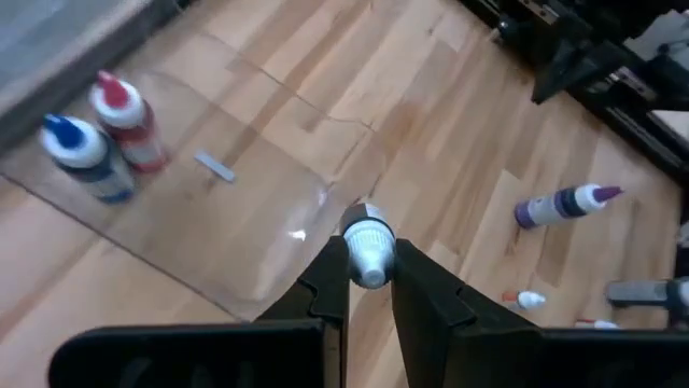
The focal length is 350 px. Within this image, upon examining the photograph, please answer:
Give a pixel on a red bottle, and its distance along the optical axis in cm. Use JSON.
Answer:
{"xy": [127, 122], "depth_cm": 22.8}

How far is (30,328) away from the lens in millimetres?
256

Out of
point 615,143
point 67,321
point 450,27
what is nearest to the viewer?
point 67,321

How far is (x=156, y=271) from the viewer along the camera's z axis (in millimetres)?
293

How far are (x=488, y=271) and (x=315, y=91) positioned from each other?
0.288 metres

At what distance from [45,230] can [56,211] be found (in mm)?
16

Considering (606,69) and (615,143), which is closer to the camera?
(606,69)

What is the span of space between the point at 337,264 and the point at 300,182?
0.908 ft

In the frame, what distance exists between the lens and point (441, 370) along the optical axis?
0.212 feet

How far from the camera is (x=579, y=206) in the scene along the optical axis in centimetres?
36.6

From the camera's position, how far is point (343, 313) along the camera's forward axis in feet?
0.210

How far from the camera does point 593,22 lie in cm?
32.4

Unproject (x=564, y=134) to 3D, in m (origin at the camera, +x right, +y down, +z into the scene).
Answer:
(0.323, -0.093, 0.514)

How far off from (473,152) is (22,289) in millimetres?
463

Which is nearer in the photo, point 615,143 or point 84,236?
point 84,236

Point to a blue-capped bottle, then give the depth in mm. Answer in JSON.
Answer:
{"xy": [80, 156], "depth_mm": 210}

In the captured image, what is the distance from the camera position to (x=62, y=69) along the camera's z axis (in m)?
0.302

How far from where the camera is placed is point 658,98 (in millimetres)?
334

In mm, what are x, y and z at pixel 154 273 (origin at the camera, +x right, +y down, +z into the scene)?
(-163, 64, 292)
